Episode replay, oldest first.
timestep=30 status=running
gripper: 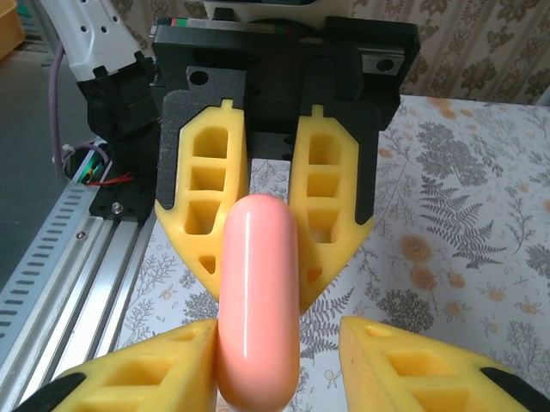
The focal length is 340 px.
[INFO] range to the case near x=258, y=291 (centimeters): 8
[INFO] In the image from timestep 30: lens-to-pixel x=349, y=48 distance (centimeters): 11
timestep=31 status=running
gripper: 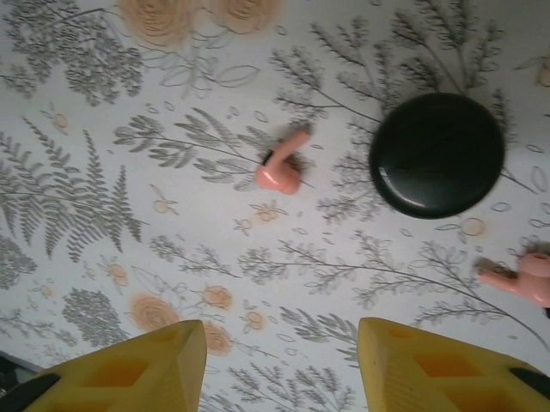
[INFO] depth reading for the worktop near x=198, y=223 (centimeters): 19
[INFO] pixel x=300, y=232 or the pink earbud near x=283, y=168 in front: pink earbud near x=283, y=168
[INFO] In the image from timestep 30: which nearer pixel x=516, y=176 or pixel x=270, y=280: pixel x=270, y=280
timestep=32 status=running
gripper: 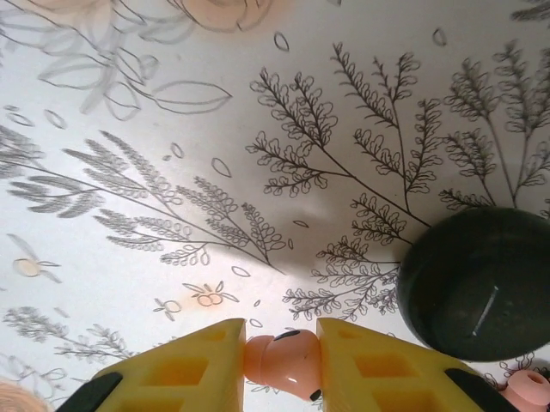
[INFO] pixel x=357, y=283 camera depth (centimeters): 11
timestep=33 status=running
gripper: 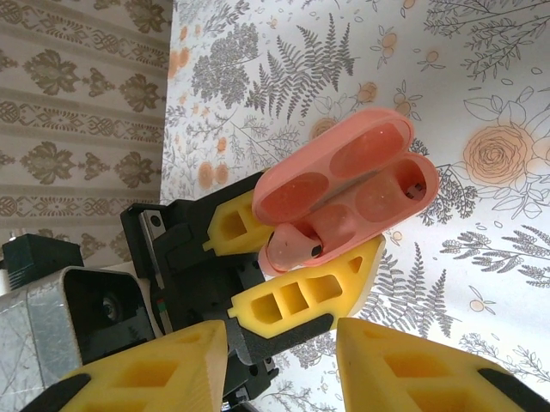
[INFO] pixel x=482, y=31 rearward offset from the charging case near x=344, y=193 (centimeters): 12
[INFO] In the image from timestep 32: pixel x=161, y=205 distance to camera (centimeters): 10
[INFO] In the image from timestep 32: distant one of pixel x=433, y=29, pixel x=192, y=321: pixel x=192, y=321
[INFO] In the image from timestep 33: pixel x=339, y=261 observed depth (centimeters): 12
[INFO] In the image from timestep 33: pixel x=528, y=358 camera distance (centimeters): 21
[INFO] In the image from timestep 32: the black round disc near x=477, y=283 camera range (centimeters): 9
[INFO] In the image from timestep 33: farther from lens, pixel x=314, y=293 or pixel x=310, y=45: pixel x=310, y=45
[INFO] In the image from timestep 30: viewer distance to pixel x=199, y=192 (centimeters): 10
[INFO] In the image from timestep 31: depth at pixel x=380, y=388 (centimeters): 8
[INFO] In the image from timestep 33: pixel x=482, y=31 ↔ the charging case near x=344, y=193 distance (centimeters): 21
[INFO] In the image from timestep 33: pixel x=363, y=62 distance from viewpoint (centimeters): 30
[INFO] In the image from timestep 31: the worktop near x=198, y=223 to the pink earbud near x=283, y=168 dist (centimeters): 7
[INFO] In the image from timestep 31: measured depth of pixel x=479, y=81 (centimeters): 13
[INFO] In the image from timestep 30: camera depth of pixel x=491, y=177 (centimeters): 51
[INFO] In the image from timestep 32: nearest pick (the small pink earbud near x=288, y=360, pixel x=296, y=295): small pink earbud near x=288, y=360
